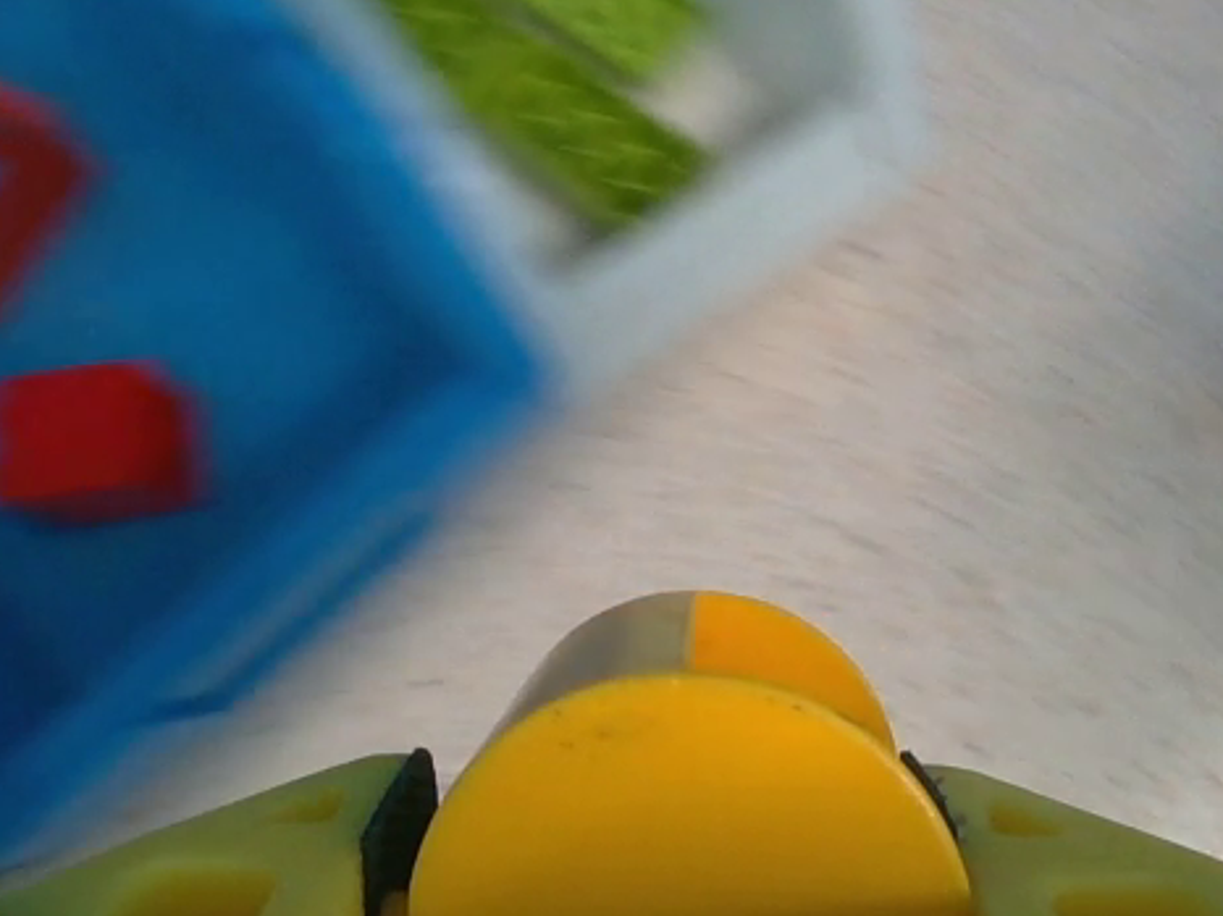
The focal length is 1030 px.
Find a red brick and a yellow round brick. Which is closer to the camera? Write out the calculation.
Red brick: pixel (77, 439), depth ~ 24.3 cm
Yellow round brick: pixel (688, 859), depth ~ 6.4 cm
Compare the depths: 6.4 < 24.3
Answer: yellow round brick
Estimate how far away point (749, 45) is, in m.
0.307
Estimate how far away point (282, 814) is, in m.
0.078
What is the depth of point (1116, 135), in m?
0.312
